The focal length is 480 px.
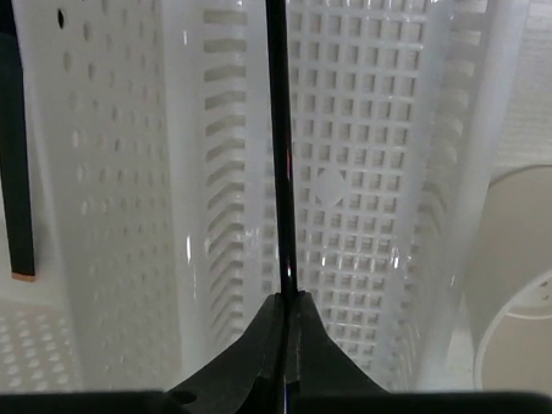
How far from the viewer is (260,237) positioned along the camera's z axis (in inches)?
8.59

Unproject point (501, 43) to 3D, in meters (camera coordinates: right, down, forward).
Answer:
(0.066, -0.048, 0.140)

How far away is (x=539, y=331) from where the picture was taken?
0.19 m

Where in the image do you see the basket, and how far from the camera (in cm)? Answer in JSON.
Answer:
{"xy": [380, 128], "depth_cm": 19.1}

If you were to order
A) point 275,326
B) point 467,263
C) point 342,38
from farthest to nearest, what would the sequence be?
point 342,38, point 467,263, point 275,326

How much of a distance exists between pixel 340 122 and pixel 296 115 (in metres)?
0.02

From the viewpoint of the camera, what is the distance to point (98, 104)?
0.13 m

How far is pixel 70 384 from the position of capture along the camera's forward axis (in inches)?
8.21

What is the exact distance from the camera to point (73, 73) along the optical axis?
11.9 centimetres

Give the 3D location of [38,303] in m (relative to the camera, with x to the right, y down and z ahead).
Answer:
(-0.125, 0.051, 0.258)

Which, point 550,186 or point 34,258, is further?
point 34,258

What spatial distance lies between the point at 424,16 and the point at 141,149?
10.9 cm

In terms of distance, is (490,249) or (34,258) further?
(34,258)

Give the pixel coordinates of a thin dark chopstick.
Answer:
(279, 128)

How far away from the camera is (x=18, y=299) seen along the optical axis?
0.26 meters

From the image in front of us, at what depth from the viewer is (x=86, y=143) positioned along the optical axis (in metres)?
0.13

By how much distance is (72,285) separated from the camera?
0.13 meters

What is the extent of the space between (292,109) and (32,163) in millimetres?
109
